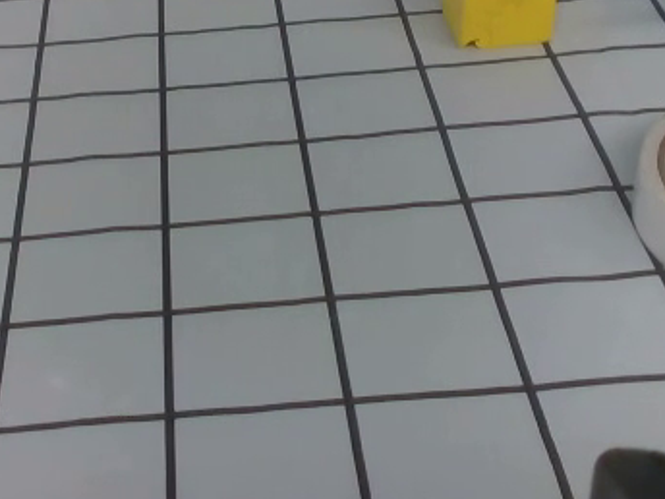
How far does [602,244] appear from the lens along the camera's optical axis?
1.230 feet

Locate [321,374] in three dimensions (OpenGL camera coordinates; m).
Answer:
(-0.003, -0.035, -0.332)

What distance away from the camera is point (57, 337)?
0.34 metres

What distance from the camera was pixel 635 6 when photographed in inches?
19.25

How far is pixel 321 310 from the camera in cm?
35.2

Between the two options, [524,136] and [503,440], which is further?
[524,136]

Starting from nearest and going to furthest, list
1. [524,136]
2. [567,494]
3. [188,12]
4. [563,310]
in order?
[567,494] → [563,310] → [524,136] → [188,12]

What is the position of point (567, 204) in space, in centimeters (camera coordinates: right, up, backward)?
(7.6, 1.5, -39.1)

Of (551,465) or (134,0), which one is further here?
(134,0)

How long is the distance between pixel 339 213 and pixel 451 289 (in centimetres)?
5.0

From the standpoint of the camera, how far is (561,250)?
37.3 cm

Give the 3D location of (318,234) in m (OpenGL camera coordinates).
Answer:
(-0.005, 0.005, -0.380)

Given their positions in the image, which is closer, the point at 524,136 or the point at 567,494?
the point at 567,494

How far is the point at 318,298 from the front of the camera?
14.03 inches

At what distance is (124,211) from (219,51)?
107 millimetres

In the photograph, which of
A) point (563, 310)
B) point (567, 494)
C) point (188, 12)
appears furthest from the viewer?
point (188, 12)

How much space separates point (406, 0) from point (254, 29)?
0.07m

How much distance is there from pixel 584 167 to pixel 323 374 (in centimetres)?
13.0

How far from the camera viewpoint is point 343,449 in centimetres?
31.1

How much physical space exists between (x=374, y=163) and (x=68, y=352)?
13.0 centimetres

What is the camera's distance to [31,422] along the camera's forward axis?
317mm

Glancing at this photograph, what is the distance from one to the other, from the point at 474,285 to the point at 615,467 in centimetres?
24.9

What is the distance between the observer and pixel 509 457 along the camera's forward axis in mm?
310
